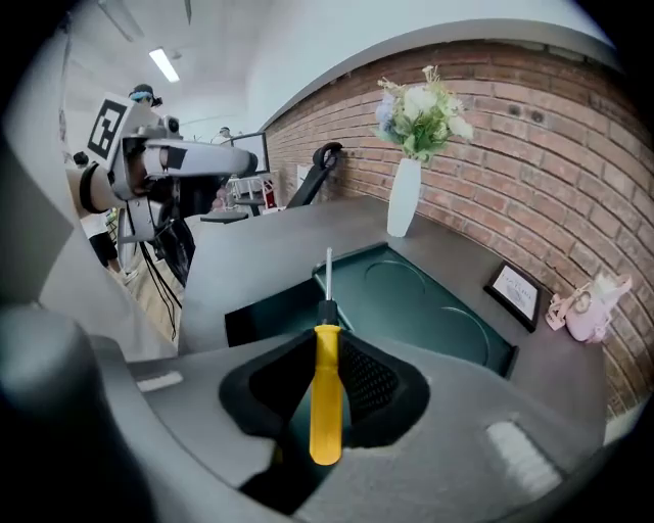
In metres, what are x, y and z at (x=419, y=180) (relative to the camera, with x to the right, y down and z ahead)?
(0.228, -0.191, 0.324)

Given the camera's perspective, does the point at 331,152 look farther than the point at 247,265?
Yes

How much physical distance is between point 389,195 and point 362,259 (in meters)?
0.597

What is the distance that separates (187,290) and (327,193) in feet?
3.587

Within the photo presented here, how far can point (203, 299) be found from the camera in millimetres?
242

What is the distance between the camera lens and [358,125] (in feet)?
2.184

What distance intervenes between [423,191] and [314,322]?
2.057 feet

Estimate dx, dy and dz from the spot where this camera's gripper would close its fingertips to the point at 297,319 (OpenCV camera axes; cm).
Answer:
(-3.7, 3.9, 11.3)

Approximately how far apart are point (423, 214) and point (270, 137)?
8.435 feet

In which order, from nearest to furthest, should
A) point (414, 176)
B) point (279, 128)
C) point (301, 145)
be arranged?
point (414, 176) < point (301, 145) < point (279, 128)

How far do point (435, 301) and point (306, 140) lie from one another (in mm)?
1504

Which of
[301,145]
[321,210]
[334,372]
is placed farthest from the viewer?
[301,145]

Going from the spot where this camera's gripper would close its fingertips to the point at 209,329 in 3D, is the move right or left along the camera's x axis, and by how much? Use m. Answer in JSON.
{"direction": "left", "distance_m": 0.178}

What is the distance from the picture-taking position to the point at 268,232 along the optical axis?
45.5 centimetres

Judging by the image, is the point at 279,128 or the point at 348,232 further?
the point at 279,128

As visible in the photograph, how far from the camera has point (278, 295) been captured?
195 mm

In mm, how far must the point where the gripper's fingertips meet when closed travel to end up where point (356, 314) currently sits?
64

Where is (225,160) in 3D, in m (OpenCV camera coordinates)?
(-0.088, -0.084, 0.107)

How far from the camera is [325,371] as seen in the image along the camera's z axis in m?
0.097

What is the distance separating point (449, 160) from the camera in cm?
40.0

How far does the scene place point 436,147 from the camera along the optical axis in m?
0.245

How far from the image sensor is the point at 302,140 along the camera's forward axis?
1.195m

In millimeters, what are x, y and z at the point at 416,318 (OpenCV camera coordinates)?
(98, 66, 148)

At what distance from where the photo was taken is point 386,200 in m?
0.706

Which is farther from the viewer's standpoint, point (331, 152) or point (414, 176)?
point (331, 152)

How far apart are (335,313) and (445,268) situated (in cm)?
33.6

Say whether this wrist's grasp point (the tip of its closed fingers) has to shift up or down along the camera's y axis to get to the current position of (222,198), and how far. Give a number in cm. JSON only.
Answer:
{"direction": "up", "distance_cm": 13.0}
